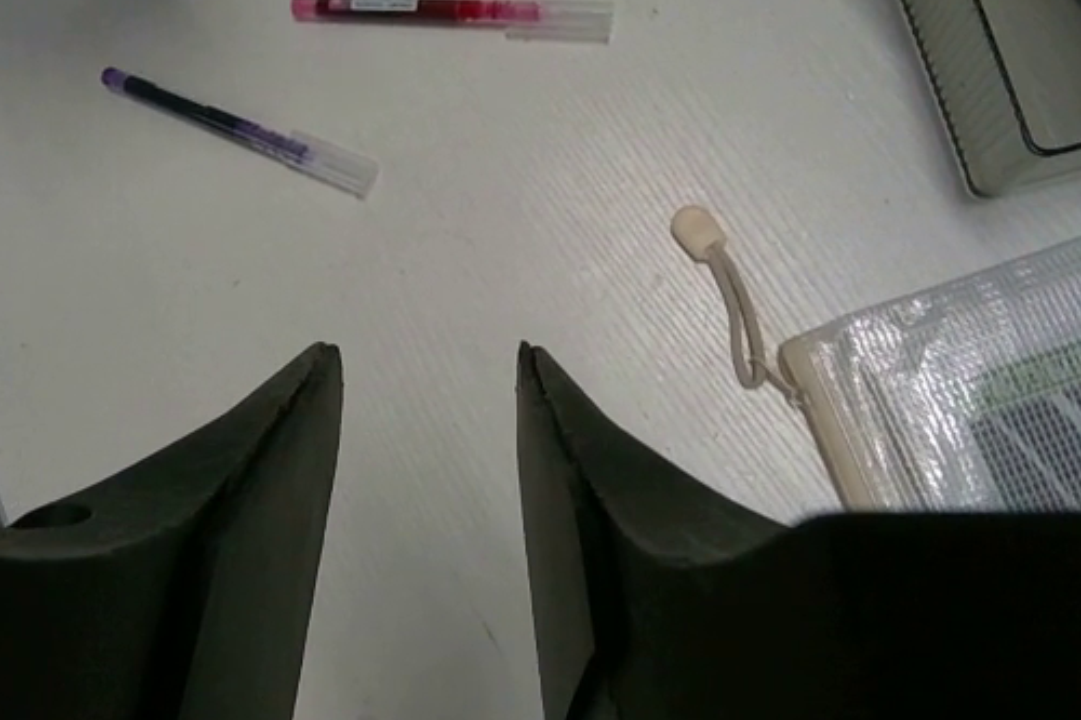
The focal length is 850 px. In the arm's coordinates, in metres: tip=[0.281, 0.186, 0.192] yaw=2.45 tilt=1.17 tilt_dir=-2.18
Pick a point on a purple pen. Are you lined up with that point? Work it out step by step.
Purple pen: pixel (349, 171)
Where the gripper would land, going straight down: (531, 443)
Gap right in the picture: about -0.075 m
Gap up in the picture: about 0.112 m
Picture right, in the arm's axes = (cos(yaw), sin(yaw)) = (cos(2.45), sin(2.45)) = (-0.770, 0.638)
Picture up, in the arm's axes = (-sin(yaw), cos(yaw)) = (-0.638, -0.770)
Move = gap right * picture right + gap up * picture up = -0.075 * (-0.770, 0.638) + 0.112 * (-0.638, -0.770) = (-0.014, -0.134) m
Goal = tip + move = (0.281, 0.186) + (-0.014, -0.134) = (0.267, 0.052) m
Length of the move = sqrt((-0.014)^2 + (-0.134)^2) = 0.135 m
Lined up (within 0.02 m)? 0.135 >= 0.02, so no
